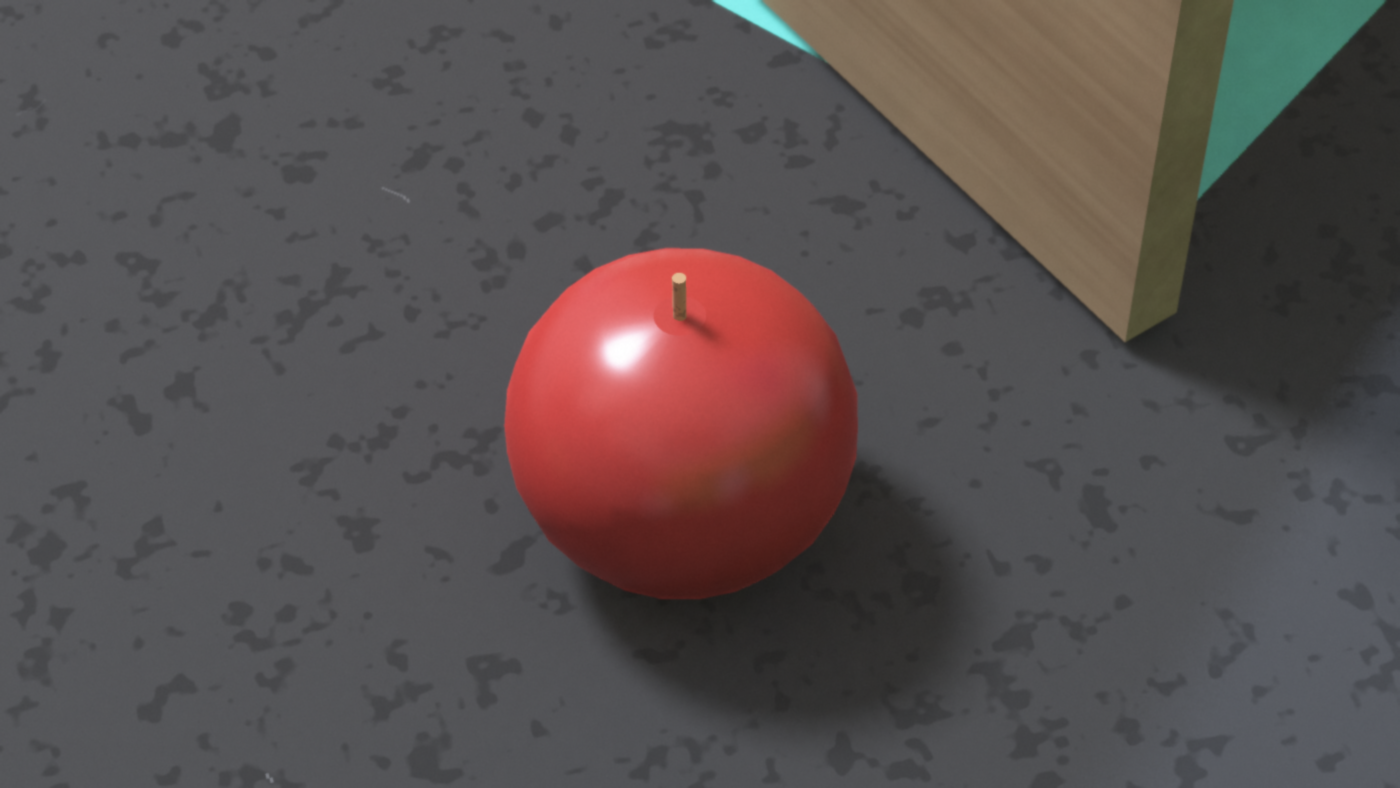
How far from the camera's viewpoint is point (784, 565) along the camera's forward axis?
53.0cm

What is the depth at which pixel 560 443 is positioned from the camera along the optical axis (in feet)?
1.680

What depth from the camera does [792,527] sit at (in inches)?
20.40

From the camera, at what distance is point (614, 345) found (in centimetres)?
51.1

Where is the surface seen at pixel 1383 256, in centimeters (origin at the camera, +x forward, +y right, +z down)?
(60.4, 14.5, -2.9)

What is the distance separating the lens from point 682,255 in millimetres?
529

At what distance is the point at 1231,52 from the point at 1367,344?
0.089 metres

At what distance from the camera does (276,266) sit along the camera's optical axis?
23.80 inches

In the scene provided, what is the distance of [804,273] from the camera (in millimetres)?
602

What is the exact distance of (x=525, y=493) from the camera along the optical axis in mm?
528

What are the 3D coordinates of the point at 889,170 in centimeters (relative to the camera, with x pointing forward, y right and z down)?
(62.1, 4.1, -4.9)

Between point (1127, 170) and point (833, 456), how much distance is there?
88mm

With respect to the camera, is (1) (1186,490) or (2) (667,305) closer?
(2) (667,305)

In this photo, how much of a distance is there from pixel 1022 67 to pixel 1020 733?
0.443 feet

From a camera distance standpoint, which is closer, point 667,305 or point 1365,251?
point 667,305

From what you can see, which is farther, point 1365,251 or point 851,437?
point 1365,251

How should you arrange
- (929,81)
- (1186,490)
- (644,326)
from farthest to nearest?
(929,81) > (1186,490) > (644,326)

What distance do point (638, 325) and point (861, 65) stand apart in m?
0.137

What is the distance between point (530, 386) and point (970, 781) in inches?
4.27

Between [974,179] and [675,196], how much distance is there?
65 mm

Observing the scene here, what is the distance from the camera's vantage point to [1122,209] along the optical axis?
0.562 meters

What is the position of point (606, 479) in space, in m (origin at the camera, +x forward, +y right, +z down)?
(0.508, -0.017, 0.015)

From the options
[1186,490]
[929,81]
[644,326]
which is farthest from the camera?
[929,81]
